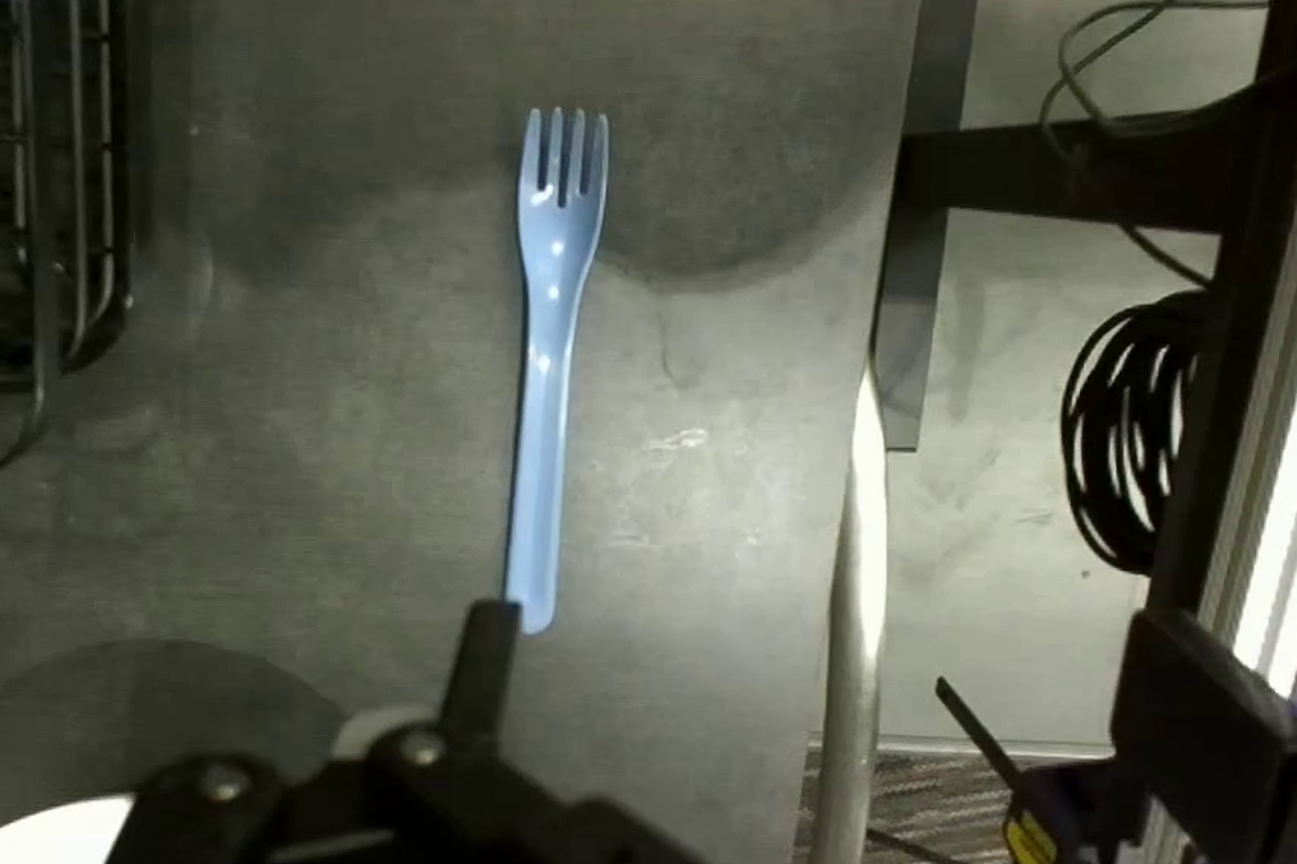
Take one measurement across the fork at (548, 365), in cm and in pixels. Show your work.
Physical size ≈ 17.0 cm
Edges: (529, 634), (566, 128)
Size in the image = √((566 - 529)² + (634 - 128)²) = 507 px
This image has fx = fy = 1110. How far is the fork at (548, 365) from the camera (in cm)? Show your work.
Distance from the camera = focal length × physical size / size in the image = 1110 × 17.0 / 507 = 37.2 cm
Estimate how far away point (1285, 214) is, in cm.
37.9
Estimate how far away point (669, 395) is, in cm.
37.6
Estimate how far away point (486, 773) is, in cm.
11.2
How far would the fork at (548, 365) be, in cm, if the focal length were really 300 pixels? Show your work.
Distance from the camera = focal length × physical size / size in the image = 300 × 17.0 / 507 = 10.1 cm
